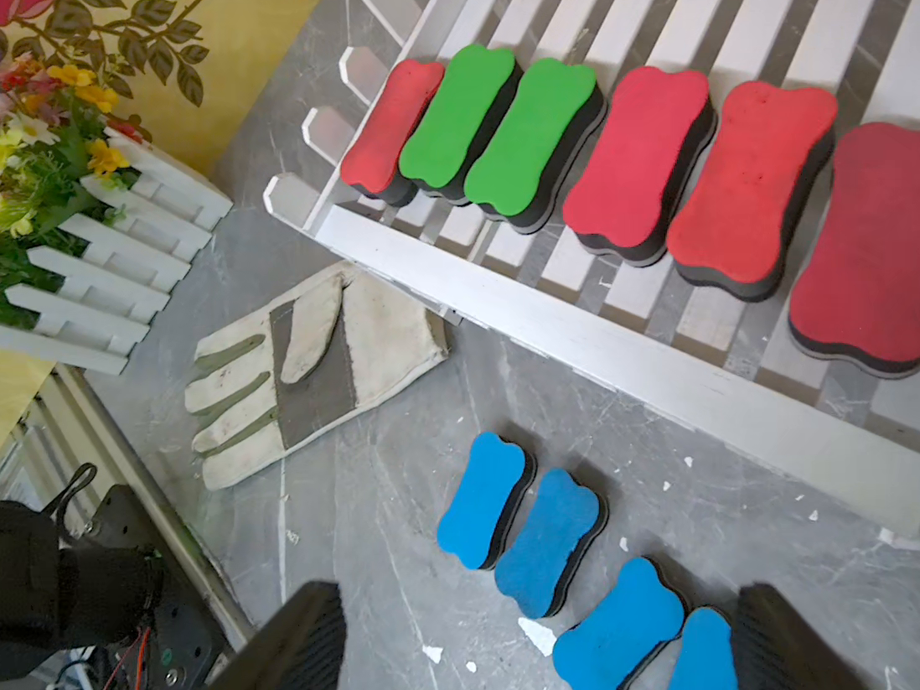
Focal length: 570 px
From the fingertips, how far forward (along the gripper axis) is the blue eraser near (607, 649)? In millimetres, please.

118 millimetres

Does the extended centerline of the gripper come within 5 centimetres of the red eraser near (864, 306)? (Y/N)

N

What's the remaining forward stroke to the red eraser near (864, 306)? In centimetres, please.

8.5 centimetres

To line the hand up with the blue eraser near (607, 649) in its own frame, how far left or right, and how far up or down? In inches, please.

right: 1.5 inches, then down: 7.5 inches

